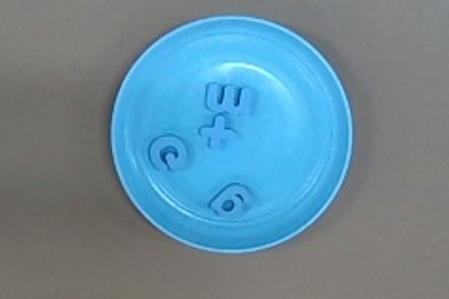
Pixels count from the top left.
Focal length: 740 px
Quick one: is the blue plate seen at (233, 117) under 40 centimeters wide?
yes

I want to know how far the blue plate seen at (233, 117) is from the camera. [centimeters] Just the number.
61.6

